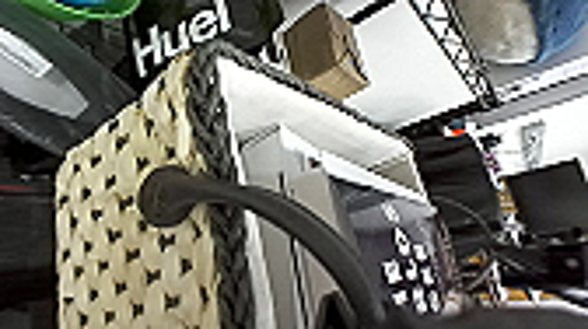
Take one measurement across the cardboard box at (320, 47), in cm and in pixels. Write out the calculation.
True span ≈ 19.6 cm
Edge pixels: (295, 22), (360, 87)
Span in pixels = √((360 - 295)² + (87 - 22)²) = 92 px
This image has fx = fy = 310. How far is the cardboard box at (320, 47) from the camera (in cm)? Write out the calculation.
Depth = focal length · true span / span in pixels = 310 · 19.6 / 92 = 66.0 cm
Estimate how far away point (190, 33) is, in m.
0.440
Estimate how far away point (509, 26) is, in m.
0.389
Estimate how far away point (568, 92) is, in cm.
164.7
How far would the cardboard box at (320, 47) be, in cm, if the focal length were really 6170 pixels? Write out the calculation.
Depth = focal length · true span / span in pixels = 6170 · 19.6 / 92 = 1314.5 cm
